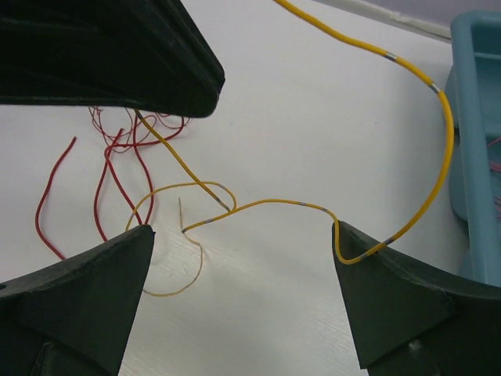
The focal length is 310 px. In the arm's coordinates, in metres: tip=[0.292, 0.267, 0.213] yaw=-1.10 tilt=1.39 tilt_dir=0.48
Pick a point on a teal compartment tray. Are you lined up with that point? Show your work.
Teal compartment tray: at (473, 82)
Spot straight below the gripper: (252, 301)
Error right in the image ≈ 0.230 m
Error up in the image ≈ 0.192 m
Image right, in the arm's axes = (cos(yaw), sin(yaw)) = (cos(-1.10), sin(-1.10)) = (0.454, -0.891)
Image up, in the arm's axes = (-sin(yaw), cos(yaw)) = (0.891, 0.454)
Move = error right * image right + error up * image up = 0.230 * (0.454, -0.891) + 0.192 * (0.891, 0.454) = (0.275, -0.118) m
New position = tip + move = (0.292, 0.267) + (0.275, -0.118) = (0.567, 0.149) m
Distance to move = sqrt(0.275^2 + (-0.118)^2) = 0.299 m
Lined up (within 0.02 m)? 0.299 >= 0.02, so no
